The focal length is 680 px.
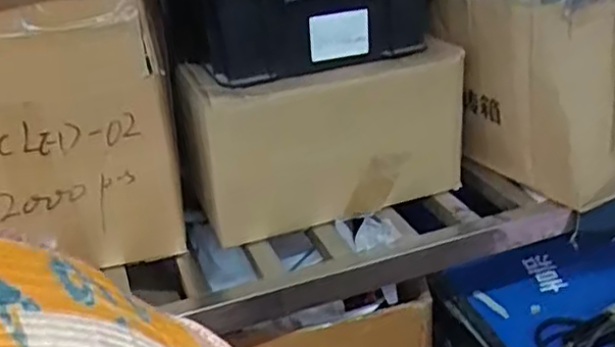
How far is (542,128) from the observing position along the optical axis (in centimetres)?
81.4

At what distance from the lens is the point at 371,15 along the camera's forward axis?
0.791 metres

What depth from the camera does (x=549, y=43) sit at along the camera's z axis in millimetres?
758

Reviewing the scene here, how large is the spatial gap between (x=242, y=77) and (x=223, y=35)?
2.01 inches

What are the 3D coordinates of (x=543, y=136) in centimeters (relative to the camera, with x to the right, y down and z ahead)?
(28.6, -4.5, 81.6)

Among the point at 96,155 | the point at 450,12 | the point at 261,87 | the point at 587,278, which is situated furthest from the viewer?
the point at 587,278

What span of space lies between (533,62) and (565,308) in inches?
17.22

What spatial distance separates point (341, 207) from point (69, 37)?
1.205 ft

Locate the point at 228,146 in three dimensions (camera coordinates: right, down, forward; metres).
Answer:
(-0.083, -0.028, 0.711)

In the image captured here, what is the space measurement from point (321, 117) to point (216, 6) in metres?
0.172

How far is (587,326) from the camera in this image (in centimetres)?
93.3

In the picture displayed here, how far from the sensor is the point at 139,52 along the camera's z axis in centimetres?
67.2

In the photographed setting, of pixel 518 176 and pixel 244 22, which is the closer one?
pixel 244 22

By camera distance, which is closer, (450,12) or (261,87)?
(261,87)

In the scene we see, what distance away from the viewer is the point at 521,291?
1.034 meters

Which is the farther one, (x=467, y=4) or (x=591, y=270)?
(x=591, y=270)

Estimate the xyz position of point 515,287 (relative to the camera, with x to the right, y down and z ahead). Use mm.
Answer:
(321, 176, 1041)

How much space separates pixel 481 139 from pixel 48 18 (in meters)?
0.540

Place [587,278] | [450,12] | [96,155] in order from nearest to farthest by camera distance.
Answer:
[96,155] < [450,12] < [587,278]

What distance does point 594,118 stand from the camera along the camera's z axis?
2.557 feet

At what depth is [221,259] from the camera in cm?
88.5

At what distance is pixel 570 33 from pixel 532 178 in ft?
0.624

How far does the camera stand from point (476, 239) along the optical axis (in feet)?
2.649
